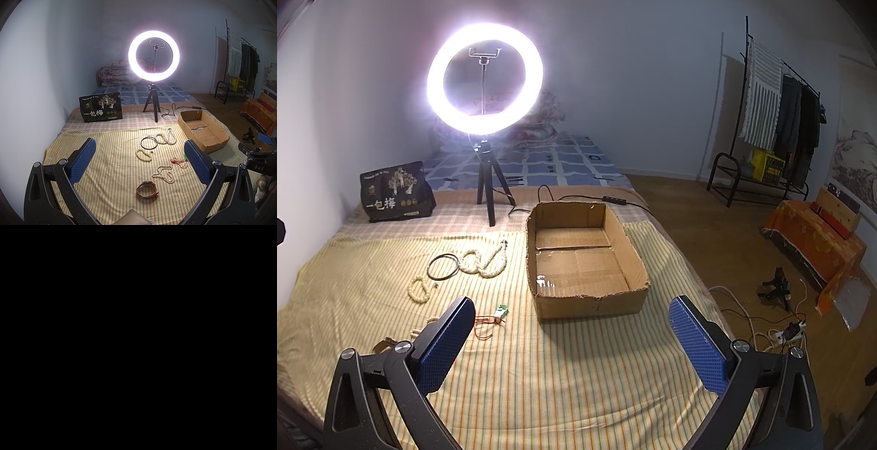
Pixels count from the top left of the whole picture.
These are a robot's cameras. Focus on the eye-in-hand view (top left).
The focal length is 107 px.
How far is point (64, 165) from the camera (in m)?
0.06
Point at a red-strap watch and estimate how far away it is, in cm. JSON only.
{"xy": [146, 189], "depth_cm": 25.5}
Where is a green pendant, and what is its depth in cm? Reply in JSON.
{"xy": [179, 159], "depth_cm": 34.6}
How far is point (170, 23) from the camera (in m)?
1.31
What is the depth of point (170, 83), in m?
1.38
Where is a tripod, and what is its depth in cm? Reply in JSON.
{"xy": [154, 94], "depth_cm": 56.5}
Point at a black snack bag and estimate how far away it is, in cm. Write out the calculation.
Location: (100, 107)
Opposite edges: (99, 94), (102, 121)
Span in pixels = sqrt((102 - 99)^2 + (121 - 94)^2) = 27 px
Real span ≈ 14.8 cm
Distance = focal length * real span / span in pixels = 107 * 14.8 / 27 = 58.7 cm
